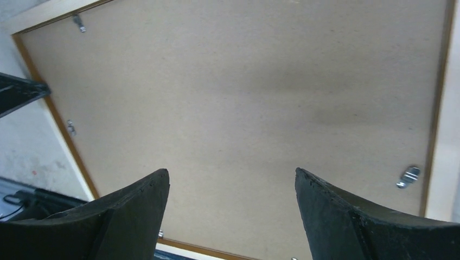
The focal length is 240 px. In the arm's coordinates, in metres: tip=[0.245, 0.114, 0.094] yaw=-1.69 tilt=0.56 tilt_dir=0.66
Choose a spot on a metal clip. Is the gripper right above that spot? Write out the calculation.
Metal clip: at (77, 20)
Spot straight below the gripper: (267, 128)
Offset right in the picture ≈ -0.212 m
Offset up in the picture ≈ 0.092 m
Picture right, in the arm's axes = (cos(yaw), sin(yaw)) = (cos(-1.69), sin(-1.69)) = (-0.119, -0.993)
Picture up, in the arm's axes = (-sin(yaw), cos(yaw)) = (0.993, -0.119)
Move = offset right × picture right + offset up × picture up = -0.212 × (-0.119, -0.993) + 0.092 × (0.993, -0.119) = (0.117, 0.200) m
Target = tip + move = (0.245, 0.114) + (0.117, 0.200) = (0.362, 0.314) m
Distance to move = √(0.117² + 0.200²) = 0.232 m
Lined up (within 0.02 m)? 0.232 ≥ 0.02, so no
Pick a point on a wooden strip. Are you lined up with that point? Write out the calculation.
Wooden strip: at (36, 76)
Spot straight below the gripper: (267, 128)
Offset right in the picture ≈ -0.318 m
Offset up in the picture ≈ 0.025 m
Picture right, in the arm's axes = (cos(yaw), sin(yaw)) = (cos(-1.69), sin(-1.69)) = (-0.119, -0.993)
Picture up, in the arm's axes = (-sin(yaw), cos(yaw)) = (0.993, -0.119)
Move = offset right × picture right + offset up × picture up = -0.318 × (-0.119, -0.993) + 0.025 × (0.993, -0.119) = (0.063, 0.313) m
Target = tip + move = (0.245, 0.114) + (0.063, 0.313) = (0.308, 0.427) m
Distance to move = √(0.063² + 0.313²) = 0.319 m
Lined up (within 0.02 m)? 0.319 ≥ 0.02, so no
